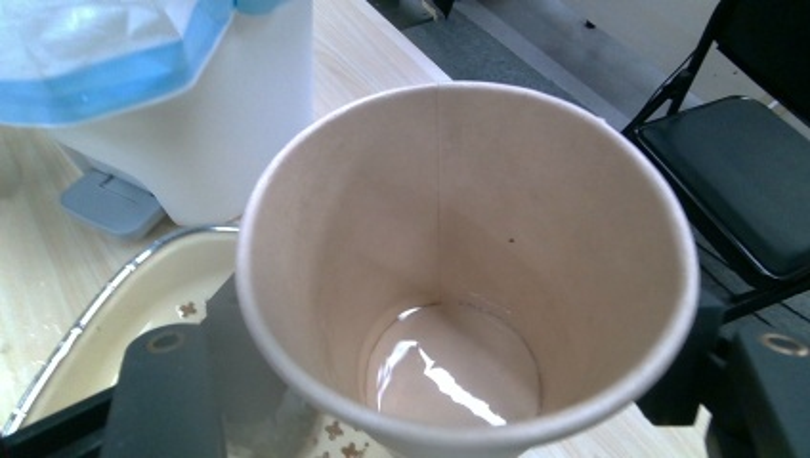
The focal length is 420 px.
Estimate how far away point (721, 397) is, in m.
0.07
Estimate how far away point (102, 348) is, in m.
0.17
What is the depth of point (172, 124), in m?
0.23
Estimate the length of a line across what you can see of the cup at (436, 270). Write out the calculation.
Real size ≈ 7.0 cm
Edges: (237, 270), (696, 270)
Size in pixels = 696 - 237 = 459 px
